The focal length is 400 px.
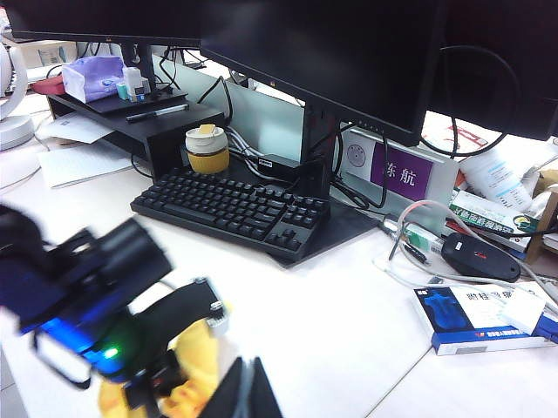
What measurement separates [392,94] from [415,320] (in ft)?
1.005

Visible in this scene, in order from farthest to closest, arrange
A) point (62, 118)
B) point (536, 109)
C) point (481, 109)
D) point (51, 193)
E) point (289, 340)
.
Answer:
point (62, 118)
point (51, 193)
point (481, 109)
point (536, 109)
point (289, 340)

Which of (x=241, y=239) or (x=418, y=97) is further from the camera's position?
(x=241, y=239)

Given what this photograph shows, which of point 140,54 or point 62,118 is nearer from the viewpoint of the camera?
point 140,54

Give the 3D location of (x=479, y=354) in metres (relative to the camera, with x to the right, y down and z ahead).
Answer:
(0.246, 0.185, 0.500)

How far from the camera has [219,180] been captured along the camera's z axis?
78.0 cm

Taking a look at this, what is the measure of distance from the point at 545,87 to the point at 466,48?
0.423ft

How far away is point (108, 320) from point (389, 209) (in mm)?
524

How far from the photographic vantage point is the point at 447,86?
0.671m

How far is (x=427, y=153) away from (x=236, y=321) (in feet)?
1.267

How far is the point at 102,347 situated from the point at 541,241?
0.611 m

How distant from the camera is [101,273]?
12.50 inches

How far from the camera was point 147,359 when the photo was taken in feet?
1.201

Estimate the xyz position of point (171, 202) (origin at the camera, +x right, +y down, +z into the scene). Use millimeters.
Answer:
(-210, -10, 739)

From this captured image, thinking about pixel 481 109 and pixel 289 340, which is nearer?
pixel 289 340

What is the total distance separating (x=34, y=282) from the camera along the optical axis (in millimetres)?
293

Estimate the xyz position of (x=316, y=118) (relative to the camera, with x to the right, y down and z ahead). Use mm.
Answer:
(55, -154, 686)

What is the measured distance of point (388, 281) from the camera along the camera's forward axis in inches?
24.09

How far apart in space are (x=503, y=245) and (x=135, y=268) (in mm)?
563

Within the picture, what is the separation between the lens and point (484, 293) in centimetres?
55.8

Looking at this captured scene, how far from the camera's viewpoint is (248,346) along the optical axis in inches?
20.20

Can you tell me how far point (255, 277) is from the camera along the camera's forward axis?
2.036ft

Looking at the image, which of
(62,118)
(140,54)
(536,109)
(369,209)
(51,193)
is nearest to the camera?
(536,109)
